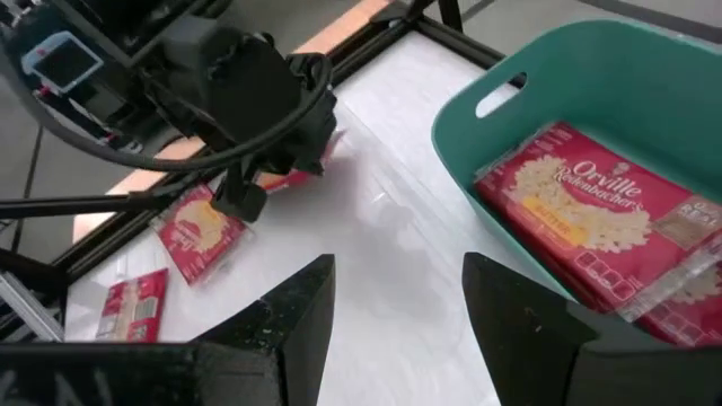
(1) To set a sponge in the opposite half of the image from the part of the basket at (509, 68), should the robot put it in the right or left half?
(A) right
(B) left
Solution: (B)
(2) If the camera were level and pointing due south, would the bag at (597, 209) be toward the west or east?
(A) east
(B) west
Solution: (B)
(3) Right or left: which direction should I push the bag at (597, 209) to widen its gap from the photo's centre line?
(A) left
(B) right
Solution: (B)
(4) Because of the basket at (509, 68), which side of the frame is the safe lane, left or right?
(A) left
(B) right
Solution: (A)
